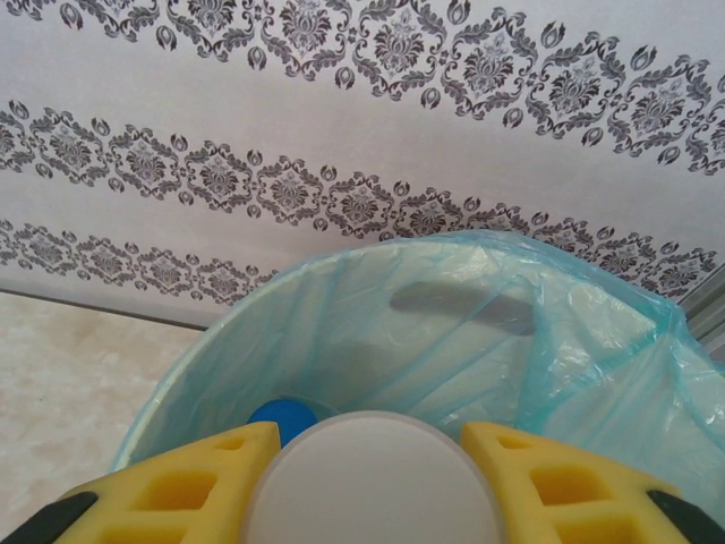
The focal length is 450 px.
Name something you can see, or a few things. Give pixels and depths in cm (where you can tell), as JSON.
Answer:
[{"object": "blue cap", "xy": [281, 417]}, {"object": "blue liner", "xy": [589, 340], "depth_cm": 23.4}, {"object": "white-ended bottle", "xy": [374, 489], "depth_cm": 6.8}, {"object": "bin", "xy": [453, 329], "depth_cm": 26.6}]

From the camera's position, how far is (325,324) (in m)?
0.23

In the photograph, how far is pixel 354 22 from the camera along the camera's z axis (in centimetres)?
27.2

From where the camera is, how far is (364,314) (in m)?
0.24

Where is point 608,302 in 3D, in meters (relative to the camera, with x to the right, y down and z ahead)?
(0.123, 0.013, 0.222)

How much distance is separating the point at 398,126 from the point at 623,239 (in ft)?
0.72

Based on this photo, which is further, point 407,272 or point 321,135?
point 321,135

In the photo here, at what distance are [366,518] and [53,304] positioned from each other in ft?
1.78

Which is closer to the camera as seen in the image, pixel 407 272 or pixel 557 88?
pixel 407 272

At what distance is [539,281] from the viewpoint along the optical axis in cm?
23.0

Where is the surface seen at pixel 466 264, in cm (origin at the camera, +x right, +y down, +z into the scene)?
(5.3, -0.6, 23.0)

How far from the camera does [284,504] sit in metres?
0.06

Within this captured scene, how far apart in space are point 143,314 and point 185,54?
12.42 inches

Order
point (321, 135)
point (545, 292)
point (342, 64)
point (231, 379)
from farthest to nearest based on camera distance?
point (321, 135) > point (342, 64) > point (545, 292) > point (231, 379)

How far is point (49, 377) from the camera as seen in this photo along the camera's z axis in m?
0.43

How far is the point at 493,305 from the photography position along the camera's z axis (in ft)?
0.82

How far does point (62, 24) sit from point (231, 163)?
0.444ft

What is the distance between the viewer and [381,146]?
335 mm
